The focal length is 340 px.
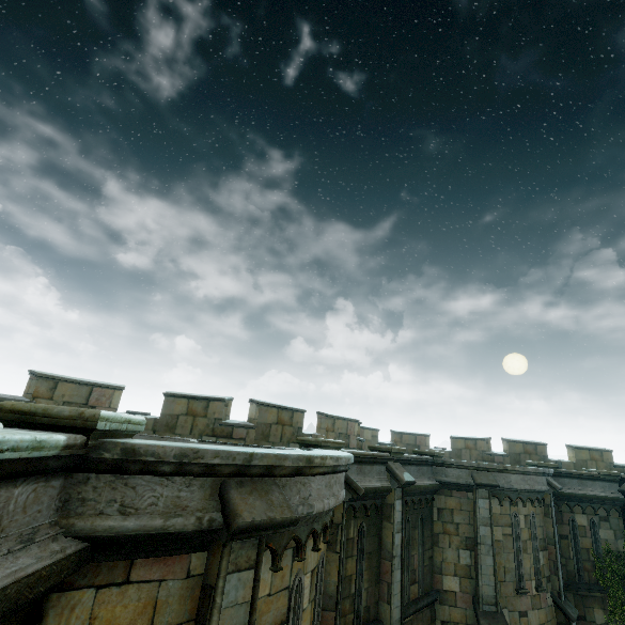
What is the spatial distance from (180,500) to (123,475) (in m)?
0.63

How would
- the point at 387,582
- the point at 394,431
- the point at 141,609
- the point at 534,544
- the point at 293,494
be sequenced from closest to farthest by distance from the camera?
the point at 141,609 < the point at 293,494 < the point at 387,582 < the point at 534,544 < the point at 394,431

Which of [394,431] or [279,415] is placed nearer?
[279,415]

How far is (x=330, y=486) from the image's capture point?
18.0 ft

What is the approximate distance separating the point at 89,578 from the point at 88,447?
1297 mm

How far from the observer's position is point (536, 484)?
13.2m

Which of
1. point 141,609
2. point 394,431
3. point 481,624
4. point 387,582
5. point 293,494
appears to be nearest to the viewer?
point 141,609

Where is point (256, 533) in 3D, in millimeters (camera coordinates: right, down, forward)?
(-609, 2487, 3704)

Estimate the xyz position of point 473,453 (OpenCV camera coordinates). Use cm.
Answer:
(983, 877, 2007)

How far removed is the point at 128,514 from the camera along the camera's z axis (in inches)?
129

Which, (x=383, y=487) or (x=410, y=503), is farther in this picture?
(x=410, y=503)

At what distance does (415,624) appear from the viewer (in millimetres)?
10497

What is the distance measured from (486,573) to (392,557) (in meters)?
4.60

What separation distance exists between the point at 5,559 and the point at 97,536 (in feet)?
2.55

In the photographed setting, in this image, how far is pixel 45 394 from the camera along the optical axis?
10.3 meters

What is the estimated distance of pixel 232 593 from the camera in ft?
11.8

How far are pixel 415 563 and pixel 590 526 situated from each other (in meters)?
9.65

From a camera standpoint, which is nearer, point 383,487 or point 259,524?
point 259,524

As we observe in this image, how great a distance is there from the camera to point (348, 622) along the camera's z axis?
859 cm

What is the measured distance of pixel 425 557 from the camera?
11792 mm

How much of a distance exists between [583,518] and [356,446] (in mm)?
10778

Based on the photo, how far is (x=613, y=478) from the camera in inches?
594

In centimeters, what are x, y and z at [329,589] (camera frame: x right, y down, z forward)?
(34, 548, 645)
